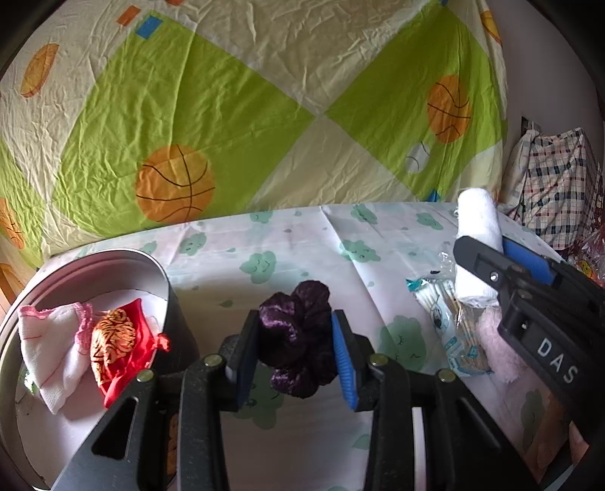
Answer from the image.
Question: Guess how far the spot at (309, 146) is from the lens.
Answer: ~13.7 in

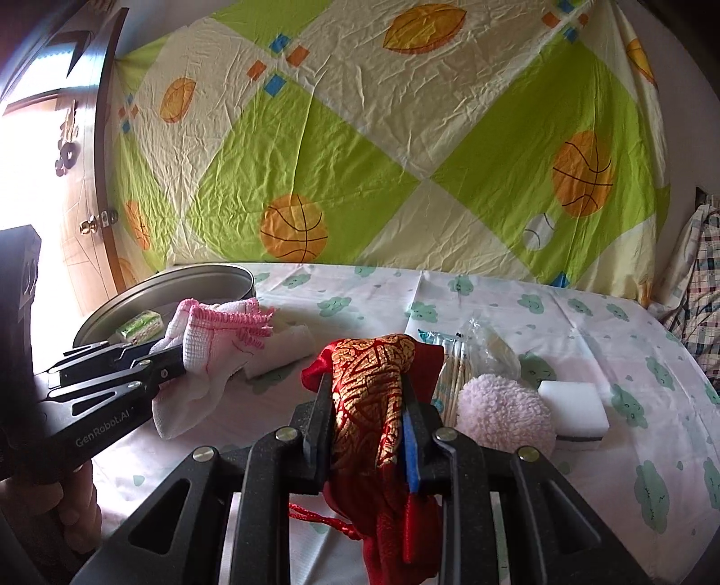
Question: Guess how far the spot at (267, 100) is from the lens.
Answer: ~14.9 in

